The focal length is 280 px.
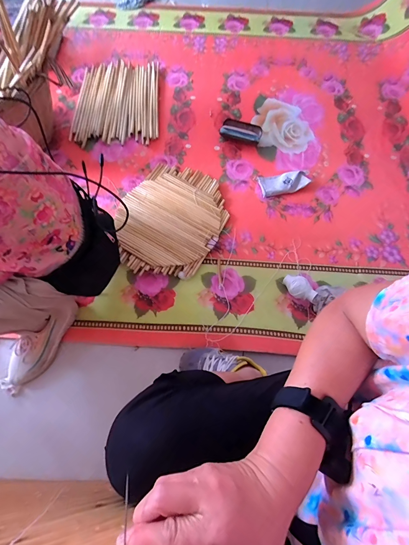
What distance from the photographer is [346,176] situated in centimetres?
104.5

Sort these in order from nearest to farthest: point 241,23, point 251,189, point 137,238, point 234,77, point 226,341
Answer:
point 226,341 < point 137,238 < point 251,189 < point 234,77 < point 241,23

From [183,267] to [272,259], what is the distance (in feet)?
0.95

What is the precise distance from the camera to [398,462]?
0.23 metres

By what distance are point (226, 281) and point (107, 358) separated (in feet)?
1.30

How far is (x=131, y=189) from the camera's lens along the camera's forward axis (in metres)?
1.01

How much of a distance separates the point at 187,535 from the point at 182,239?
0.75 meters

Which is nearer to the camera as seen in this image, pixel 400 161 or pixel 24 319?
pixel 24 319

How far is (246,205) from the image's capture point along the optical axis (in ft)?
3.22

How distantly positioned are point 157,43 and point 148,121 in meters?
0.52

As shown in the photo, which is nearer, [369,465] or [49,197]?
[369,465]

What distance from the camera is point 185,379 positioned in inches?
16.80

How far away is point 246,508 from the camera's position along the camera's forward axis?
227 mm

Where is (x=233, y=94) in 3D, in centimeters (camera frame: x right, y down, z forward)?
(12.2, -74.9, 118.2)

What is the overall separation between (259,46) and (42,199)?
1.28 m

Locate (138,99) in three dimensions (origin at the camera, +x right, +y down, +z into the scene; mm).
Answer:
(-277, -724, 1178)

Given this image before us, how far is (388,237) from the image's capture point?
0.94m

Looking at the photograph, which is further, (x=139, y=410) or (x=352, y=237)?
(x=352, y=237)

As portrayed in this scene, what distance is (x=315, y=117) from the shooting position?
113.0 centimetres

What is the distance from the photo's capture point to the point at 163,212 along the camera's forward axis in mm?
934

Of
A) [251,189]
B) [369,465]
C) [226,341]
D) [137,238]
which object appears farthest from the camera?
[251,189]

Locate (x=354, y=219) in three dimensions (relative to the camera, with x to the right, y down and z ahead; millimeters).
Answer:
(515, -183, 965)

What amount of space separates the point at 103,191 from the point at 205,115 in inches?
20.76
